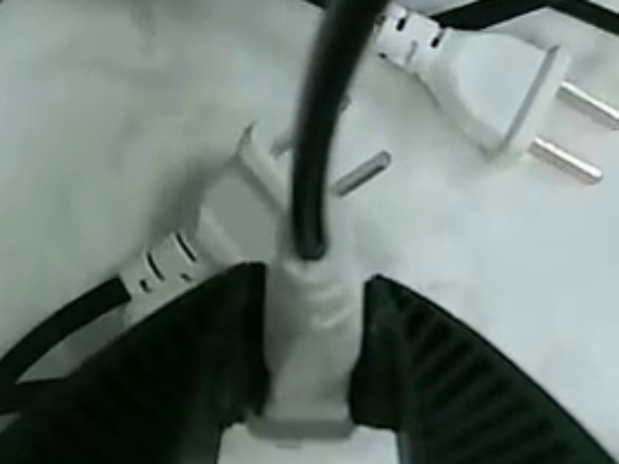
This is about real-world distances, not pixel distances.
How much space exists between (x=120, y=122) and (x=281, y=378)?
3.50 inches

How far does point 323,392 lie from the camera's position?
5.03 inches

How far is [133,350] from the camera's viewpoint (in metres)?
0.12

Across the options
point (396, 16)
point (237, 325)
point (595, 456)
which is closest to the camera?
point (595, 456)

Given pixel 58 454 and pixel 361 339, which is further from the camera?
pixel 361 339

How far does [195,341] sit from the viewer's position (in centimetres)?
12.0

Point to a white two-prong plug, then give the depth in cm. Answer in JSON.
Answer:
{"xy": [299, 359], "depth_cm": 12.5}

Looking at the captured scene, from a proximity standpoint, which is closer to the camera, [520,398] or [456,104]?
[520,398]

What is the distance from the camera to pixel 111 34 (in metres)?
0.20

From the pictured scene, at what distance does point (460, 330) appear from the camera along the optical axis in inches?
4.87

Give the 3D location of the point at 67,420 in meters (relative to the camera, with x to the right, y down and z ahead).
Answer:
(-0.025, 0.019, 0.104)

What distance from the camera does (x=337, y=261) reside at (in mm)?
120

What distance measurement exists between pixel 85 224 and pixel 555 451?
0.12 meters

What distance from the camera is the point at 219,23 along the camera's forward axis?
203 mm

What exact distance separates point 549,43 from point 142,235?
0.288 feet

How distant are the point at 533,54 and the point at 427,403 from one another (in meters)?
0.10

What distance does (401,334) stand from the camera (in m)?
0.12

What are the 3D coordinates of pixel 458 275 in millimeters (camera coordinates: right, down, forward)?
(28, 8, 186)
